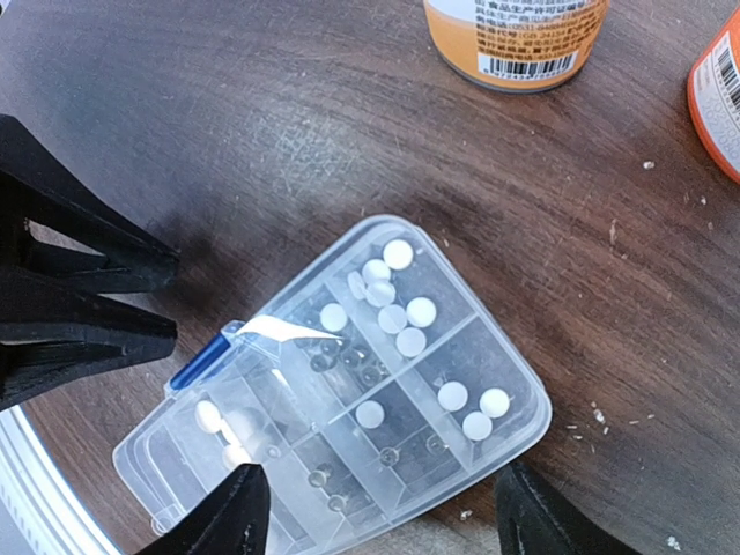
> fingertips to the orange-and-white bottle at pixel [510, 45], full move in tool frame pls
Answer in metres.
0.031 m right, 0.106 m up, 0.033 m forward
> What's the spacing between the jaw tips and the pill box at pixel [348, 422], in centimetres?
approx. 2.2 cm
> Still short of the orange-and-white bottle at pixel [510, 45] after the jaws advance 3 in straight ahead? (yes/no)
no
